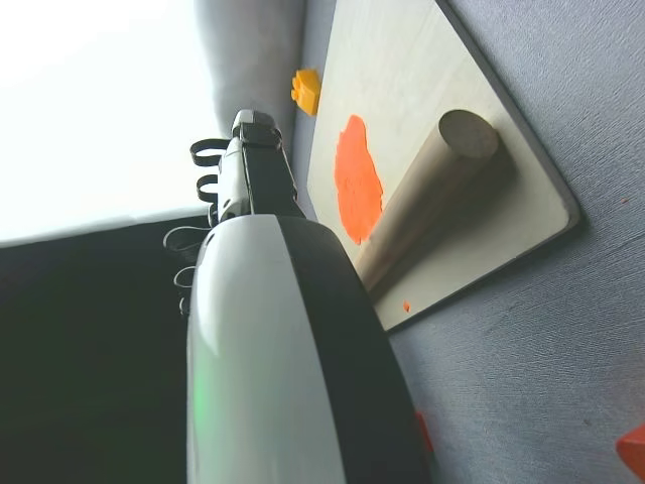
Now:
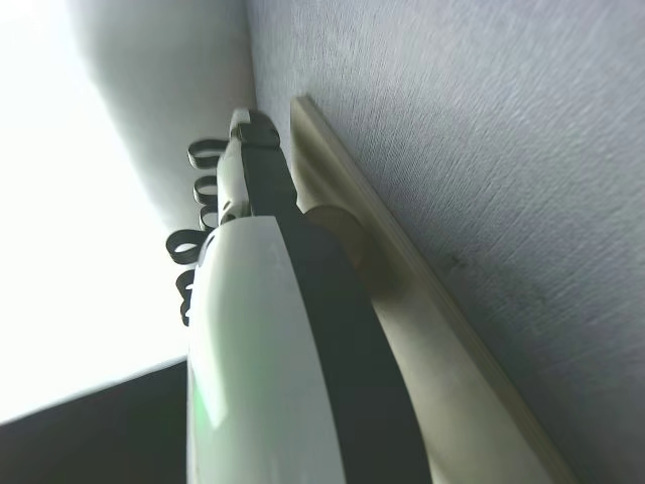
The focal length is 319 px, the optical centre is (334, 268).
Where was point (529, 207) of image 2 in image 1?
out of view
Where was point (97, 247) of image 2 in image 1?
[139, 56]
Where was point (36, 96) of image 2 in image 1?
out of view
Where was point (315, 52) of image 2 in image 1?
out of view
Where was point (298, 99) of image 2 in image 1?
out of view
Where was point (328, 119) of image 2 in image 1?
out of view
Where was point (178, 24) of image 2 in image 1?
out of view
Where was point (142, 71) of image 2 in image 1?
out of view
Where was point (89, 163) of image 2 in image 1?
out of view
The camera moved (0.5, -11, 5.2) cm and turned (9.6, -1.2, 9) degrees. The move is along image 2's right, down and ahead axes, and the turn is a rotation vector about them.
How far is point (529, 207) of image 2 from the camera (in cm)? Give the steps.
In image 1: out of view, so can't triangulate
Depth by eye ≈ 6.6 cm
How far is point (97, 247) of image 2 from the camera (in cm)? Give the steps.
In image 1: (139, 56)
Lens distortion: too large to triangulate
Depth by eye ≈ 29.9 cm
